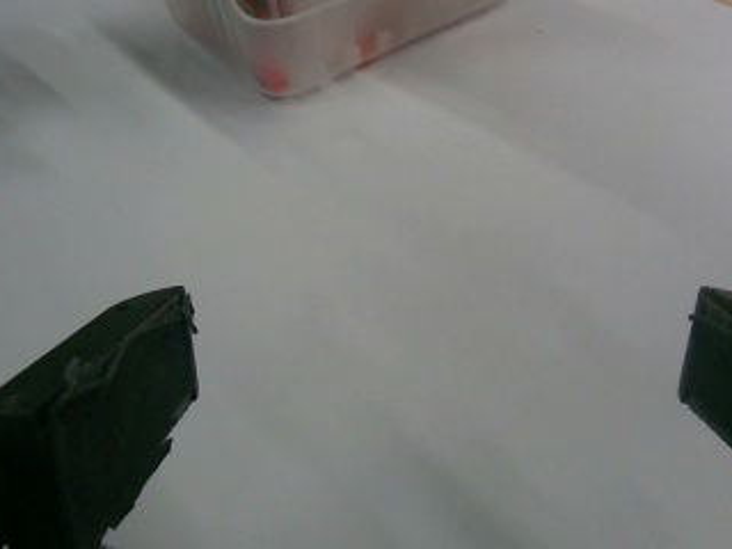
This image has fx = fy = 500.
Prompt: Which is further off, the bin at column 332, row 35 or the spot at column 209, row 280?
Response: The bin at column 332, row 35.

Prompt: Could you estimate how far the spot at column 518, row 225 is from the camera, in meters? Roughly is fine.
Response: Roughly 0.23 m.

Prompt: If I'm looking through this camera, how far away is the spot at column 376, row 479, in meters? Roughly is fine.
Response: Roughly 0.16 m.

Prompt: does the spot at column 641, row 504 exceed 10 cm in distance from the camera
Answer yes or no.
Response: Yes.

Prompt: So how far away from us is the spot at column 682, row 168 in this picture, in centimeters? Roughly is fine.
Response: Roughly 25 cm.

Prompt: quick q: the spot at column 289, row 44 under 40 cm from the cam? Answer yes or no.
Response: Yes.

